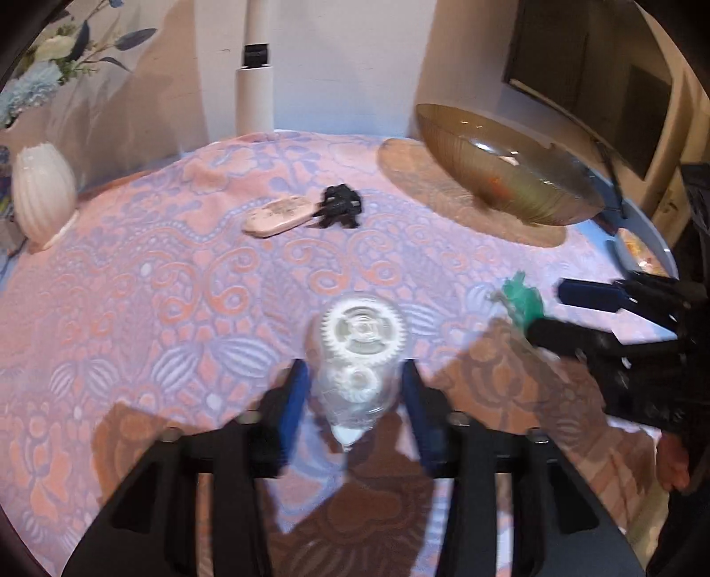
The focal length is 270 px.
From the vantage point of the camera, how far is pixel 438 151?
9.20 inches

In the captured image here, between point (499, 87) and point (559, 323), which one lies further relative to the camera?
point (499, 87)

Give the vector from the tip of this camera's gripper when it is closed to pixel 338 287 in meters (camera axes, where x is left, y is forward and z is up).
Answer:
(0.007, 0.032, 0.040)

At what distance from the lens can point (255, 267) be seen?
0.167 metres

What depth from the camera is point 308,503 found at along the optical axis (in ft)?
0.286

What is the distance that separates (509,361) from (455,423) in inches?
3.72

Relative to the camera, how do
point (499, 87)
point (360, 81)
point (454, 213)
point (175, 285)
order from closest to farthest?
point (175, 285)
point (454, 213)
point (360, 81)
point (499, 87)

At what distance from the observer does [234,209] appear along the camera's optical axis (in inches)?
8.03

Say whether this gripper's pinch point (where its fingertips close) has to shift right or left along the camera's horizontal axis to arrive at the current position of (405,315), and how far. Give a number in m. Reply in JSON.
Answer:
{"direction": "right", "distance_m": 0.032}

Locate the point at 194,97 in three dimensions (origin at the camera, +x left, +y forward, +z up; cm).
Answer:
(22.2, 25.9, 27.9)

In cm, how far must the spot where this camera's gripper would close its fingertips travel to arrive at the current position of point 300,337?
3.1

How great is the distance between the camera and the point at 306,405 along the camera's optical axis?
0.115m

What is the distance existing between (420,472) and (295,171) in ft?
0.835

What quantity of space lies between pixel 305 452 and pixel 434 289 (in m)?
0.124

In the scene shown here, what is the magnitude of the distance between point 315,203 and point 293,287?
0.095 meters

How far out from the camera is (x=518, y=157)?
34.6 cm

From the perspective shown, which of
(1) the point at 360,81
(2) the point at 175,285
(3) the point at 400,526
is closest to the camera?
(3) the point at 400,526

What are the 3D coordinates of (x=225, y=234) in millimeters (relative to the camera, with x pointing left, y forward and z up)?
(94, 185, 46)

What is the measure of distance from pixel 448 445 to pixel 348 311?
0.075 metres

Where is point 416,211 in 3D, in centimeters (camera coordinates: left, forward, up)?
(-5.8, 23.1, 7.6)

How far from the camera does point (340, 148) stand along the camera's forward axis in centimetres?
28.6

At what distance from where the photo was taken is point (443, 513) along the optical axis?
0.283 feet

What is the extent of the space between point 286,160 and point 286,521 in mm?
283

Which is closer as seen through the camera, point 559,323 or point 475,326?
point 559,323

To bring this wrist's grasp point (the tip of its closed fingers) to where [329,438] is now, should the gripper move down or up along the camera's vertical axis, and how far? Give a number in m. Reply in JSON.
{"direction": "down", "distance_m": 0.027}

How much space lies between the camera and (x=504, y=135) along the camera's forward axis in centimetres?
33.6

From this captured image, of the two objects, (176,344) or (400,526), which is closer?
(400,526)
